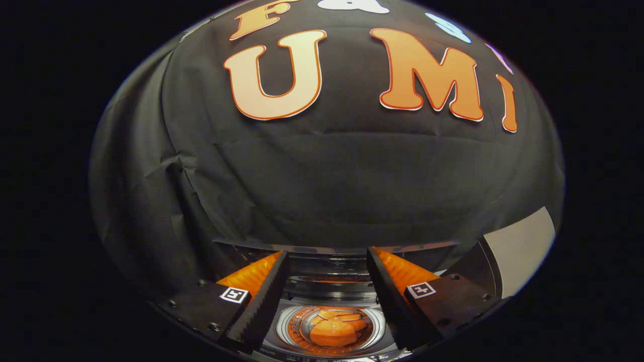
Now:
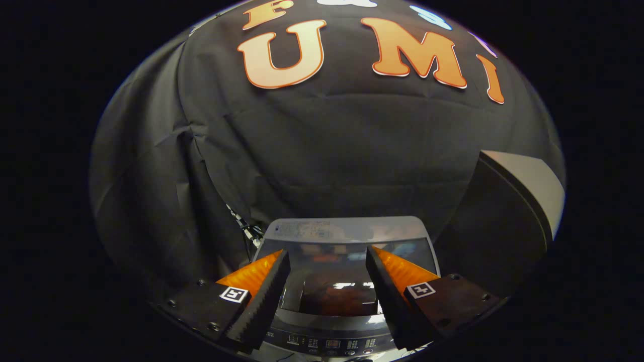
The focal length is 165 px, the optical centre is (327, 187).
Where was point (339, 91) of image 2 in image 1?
[338, 128]
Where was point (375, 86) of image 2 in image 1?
[381, 123]
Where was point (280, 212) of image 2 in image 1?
[275, 239]
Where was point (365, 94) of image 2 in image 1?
[368, 132]
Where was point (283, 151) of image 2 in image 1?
[277, 188]
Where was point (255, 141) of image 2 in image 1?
[248, 175]
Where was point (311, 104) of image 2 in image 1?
[306, 142]
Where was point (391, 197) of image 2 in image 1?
[387, 234]
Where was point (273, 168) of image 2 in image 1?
[267, 202]
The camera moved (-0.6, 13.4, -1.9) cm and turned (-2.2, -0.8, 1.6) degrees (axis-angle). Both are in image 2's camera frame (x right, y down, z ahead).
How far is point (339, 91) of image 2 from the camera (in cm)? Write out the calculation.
Same point in image 1: (338, 128)
Lens distortion: too large to triangulate
Estimated depth: about 40.6 cm
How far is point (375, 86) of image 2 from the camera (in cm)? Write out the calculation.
Same point in image 1: (381, 123)
Lens distortion: too large to triangulate
Estimated depth: about 37.8 cm
